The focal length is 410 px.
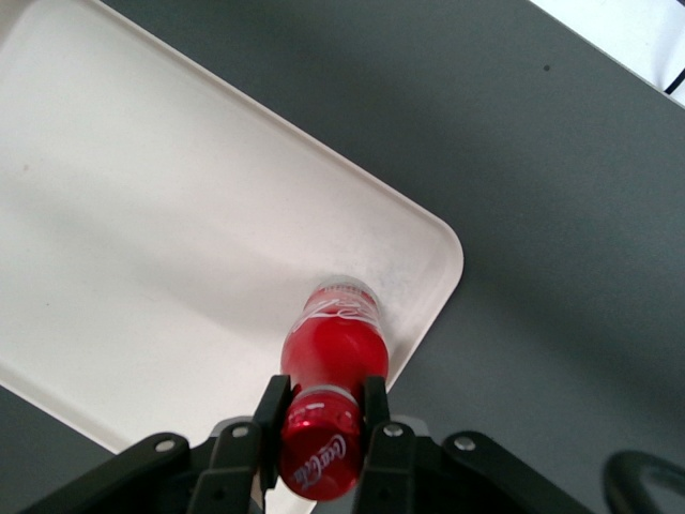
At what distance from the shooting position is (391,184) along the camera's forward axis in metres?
0.31

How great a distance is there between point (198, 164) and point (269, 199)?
58 mm

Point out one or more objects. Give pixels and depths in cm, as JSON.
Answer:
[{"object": "coke bottle", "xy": [333, 344], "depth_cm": 17.4}, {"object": "tray", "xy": [161, 214], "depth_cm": 30.1}]

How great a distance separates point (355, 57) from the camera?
1.004ft

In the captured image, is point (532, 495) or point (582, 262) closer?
point (532, 495)

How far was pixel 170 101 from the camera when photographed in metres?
0.30

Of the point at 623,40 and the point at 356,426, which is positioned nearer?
the point at 356,426

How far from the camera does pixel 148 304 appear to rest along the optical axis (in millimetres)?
302

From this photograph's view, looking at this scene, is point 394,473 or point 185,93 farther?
point 185,93

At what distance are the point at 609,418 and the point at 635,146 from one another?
8.38 inches

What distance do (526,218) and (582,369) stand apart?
126mm

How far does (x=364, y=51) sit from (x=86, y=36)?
20.3 centimetres

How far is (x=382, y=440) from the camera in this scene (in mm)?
103

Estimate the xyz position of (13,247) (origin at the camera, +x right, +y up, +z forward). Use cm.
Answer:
(-24.4, 0.7, 29.8)

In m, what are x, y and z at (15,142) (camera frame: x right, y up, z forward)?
(-0.241, 0.083, 0.297)

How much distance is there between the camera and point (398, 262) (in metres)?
0.31

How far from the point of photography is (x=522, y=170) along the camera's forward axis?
1.026 ft

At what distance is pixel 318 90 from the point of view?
306 mm
